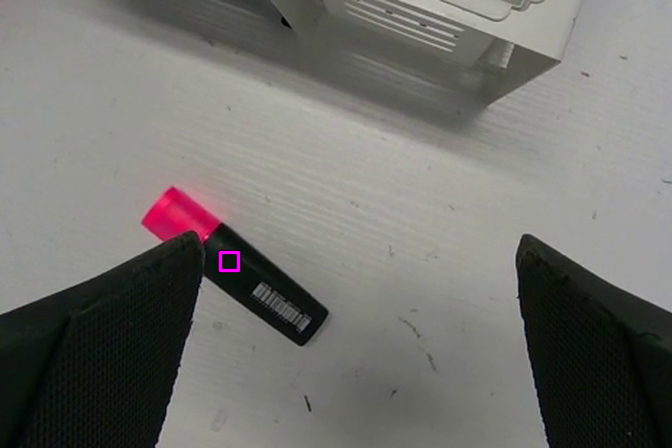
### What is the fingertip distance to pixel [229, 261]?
15.5 centimetres

